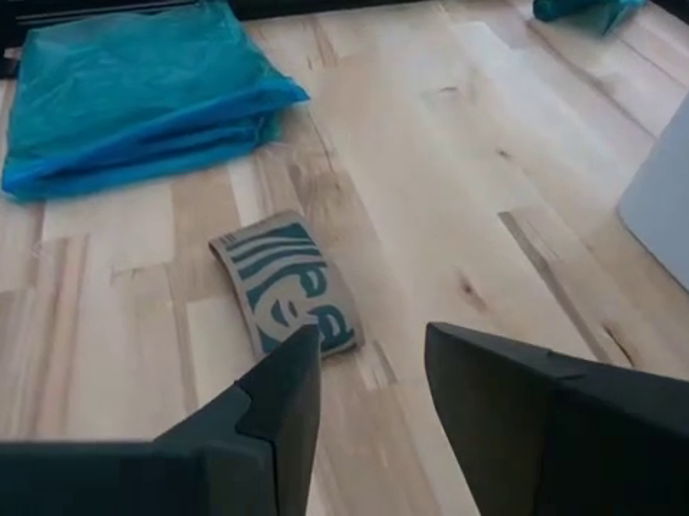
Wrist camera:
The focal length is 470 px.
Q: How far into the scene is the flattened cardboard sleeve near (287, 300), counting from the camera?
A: ~25.8 centimeters
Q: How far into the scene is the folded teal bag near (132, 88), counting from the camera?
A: ~37.2 centimeters
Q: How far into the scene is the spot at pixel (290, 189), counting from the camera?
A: ~34.1 centimeters
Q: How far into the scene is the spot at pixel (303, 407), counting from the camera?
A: ~7.7 centimeters
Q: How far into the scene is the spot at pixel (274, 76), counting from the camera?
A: ~38.0 centimeters
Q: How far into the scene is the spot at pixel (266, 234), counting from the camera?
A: ~28.5 centimeters
